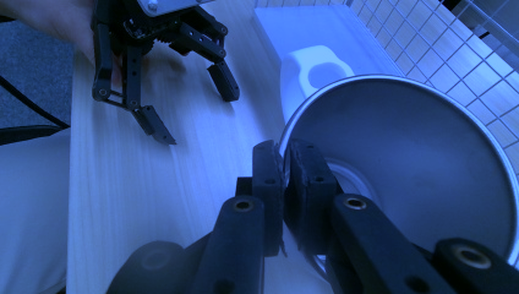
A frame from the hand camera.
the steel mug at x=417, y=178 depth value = 0.14 meters.
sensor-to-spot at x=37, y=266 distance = 0.28 meters.
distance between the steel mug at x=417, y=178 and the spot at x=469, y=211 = 0.03 meters.
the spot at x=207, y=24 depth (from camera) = 0.25 meters.
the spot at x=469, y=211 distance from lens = 0.11 meters.
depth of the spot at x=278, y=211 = 0.08 meters.
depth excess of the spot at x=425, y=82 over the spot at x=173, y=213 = 0.13 meters.
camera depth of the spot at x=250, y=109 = 0.29 meters.
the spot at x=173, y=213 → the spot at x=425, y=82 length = 0.35 meters.
